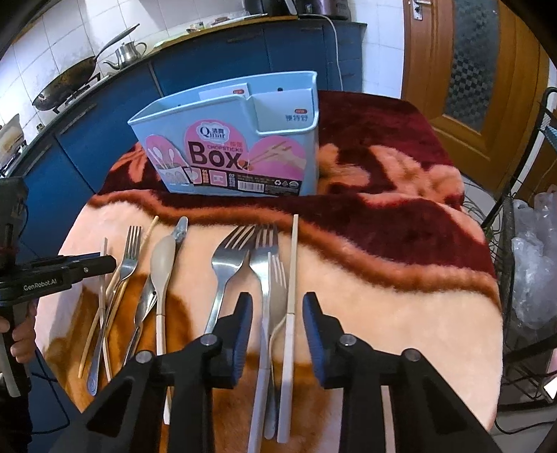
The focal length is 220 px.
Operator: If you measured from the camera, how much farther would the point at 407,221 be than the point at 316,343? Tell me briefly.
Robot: 0.090 m, approximately.
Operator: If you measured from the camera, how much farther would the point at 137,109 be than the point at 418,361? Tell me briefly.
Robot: 0.484 m, approximately.
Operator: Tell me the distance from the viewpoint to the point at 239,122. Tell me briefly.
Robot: 0.157 m from the camera.
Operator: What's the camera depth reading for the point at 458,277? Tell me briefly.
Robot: About 0.133 m from the camera.
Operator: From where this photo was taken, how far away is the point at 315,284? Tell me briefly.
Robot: Approximately 0.153 m.
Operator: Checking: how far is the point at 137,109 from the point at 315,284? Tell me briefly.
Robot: About 0.763 m apart.
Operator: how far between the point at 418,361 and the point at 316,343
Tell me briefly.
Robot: Best guess: 0.044 m.
